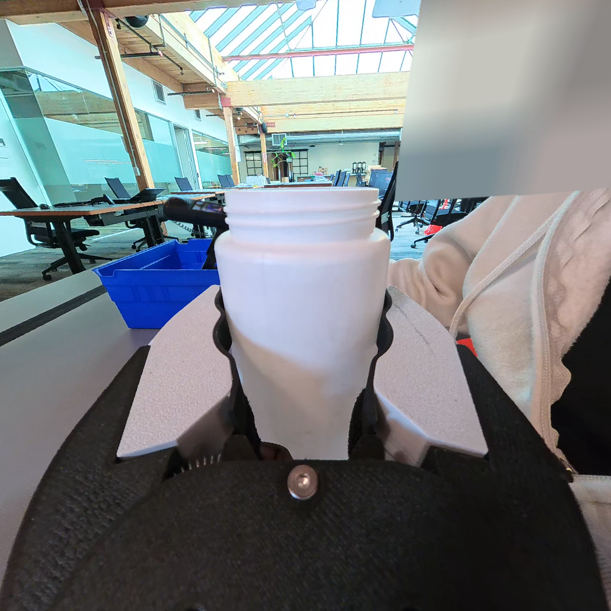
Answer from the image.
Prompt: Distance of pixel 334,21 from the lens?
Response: 4.71m

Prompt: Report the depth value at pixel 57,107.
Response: 4.03m

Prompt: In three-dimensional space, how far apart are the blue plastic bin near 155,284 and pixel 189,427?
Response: 0.36m

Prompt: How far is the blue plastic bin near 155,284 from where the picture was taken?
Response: 0.36m

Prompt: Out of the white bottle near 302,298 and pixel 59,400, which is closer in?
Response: The white bottle near 302,298

